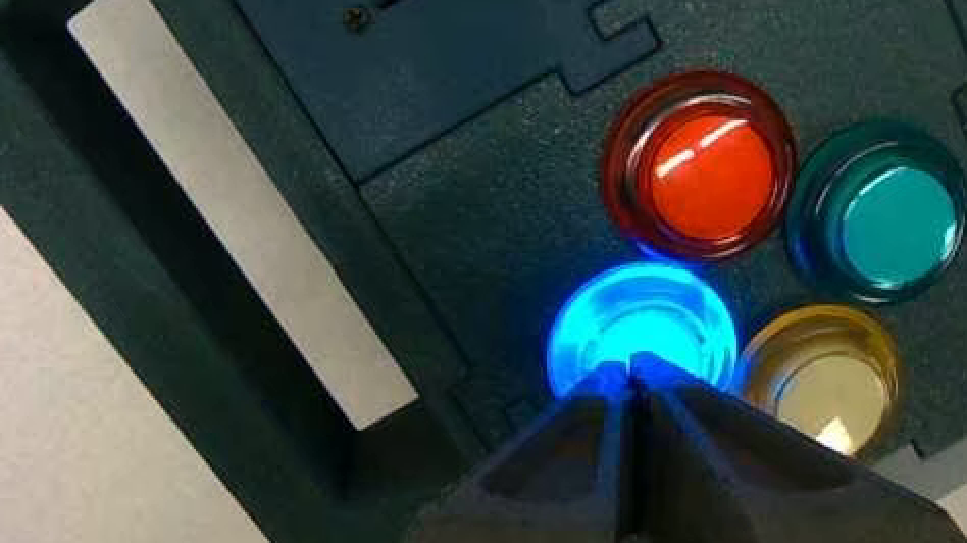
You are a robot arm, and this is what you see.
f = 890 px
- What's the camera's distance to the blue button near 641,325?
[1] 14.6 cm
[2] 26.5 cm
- 1
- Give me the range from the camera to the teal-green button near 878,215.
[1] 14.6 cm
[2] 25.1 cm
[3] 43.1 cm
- 1
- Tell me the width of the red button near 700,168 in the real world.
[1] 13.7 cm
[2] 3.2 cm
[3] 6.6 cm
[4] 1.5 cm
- 2
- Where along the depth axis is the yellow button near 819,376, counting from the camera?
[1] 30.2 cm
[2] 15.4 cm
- 2
